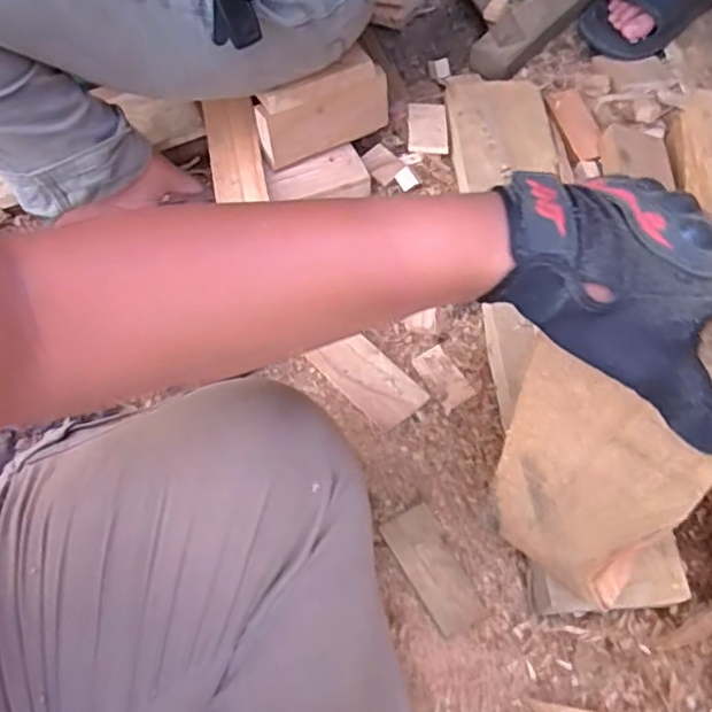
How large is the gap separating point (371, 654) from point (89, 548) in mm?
209

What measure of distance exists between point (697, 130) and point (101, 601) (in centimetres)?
75.1

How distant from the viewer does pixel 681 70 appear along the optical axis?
35.81 inches

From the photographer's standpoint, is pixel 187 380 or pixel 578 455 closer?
pixel 187 380

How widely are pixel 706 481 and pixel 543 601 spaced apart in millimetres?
231

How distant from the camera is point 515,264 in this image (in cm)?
28.5

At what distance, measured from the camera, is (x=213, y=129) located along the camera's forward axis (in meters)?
0.802

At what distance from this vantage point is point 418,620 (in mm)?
570

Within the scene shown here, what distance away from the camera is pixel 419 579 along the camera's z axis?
587 mm

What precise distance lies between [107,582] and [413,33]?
836 mm

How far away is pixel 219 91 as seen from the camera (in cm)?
68.3

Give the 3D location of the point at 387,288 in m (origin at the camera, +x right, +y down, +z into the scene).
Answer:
(0.014, -0.031, 0.298)

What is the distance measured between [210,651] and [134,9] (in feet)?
1.685

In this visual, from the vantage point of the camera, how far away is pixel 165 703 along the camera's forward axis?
0.428 meters

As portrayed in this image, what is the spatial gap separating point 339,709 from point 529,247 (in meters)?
0.339

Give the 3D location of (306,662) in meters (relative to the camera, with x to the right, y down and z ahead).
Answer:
(-0.033, 0.205, 0.438)

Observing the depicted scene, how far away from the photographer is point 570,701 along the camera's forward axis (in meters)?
0.542

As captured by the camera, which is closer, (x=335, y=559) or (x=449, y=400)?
(x=335, y=559)

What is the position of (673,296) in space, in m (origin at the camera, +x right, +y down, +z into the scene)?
(0.141, -0.026, 0.292)

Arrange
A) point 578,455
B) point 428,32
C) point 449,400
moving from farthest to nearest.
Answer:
1. point 428,32
2. point 449,400
3. point 578,455

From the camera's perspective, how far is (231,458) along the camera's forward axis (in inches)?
17.54

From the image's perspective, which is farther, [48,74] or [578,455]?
[48,74]

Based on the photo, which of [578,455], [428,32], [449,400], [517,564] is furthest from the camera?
[428,32]
